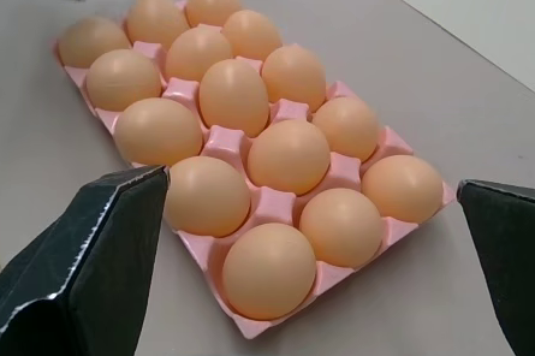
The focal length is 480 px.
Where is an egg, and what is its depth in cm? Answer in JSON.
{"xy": [269, 266], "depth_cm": 19.8}
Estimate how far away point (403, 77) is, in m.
0.363
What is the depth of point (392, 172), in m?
0.244
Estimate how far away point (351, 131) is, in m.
0.260
